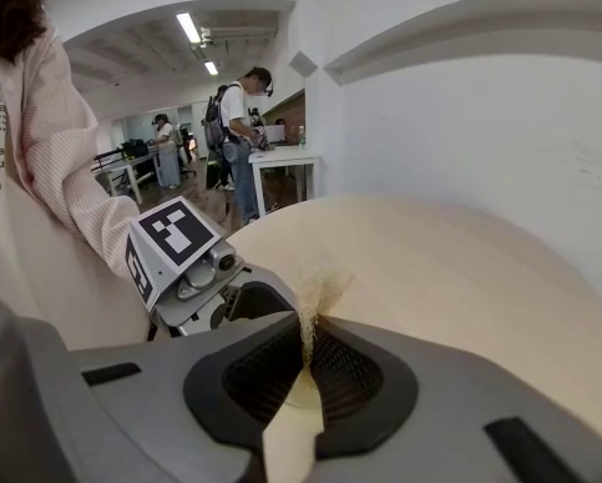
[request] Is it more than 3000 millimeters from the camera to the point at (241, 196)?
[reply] no
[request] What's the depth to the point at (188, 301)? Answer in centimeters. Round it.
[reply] 15 centimeters
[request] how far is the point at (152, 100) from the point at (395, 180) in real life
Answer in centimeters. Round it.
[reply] 644 centimeters
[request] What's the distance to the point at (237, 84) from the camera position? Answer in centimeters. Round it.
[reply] 113 centimeters
